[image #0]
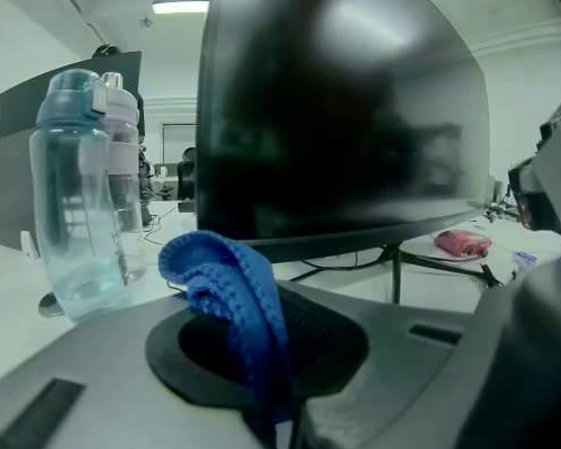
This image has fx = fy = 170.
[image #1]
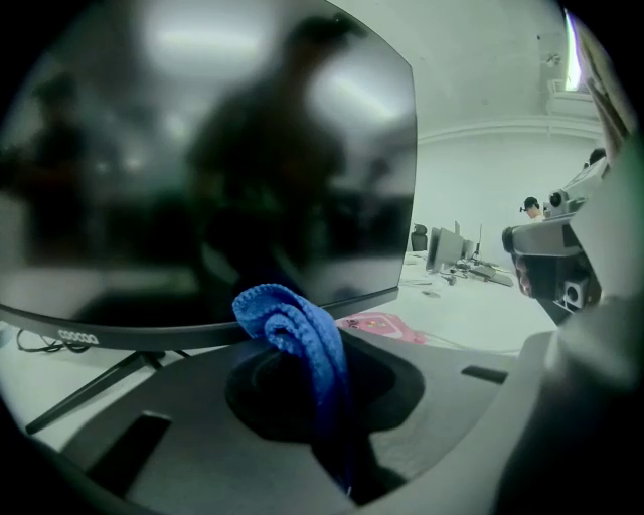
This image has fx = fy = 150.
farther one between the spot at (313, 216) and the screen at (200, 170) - The spot at (313, 216)
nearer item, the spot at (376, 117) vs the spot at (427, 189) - The spot at (376, 117)
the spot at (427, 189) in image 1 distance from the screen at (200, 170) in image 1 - 338 centimeters
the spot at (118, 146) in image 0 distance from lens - 14 centimeters
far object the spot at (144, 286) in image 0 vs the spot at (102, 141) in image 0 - The spot at (144, 286) in image 0
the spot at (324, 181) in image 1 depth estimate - 11 centimeters
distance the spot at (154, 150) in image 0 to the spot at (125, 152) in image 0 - 335 centimeters
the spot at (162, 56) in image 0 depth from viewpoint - 162 centimeters
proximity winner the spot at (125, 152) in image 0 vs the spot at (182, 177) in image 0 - The spot at (125, 152) in image 0
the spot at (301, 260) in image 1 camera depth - 11 centimeters
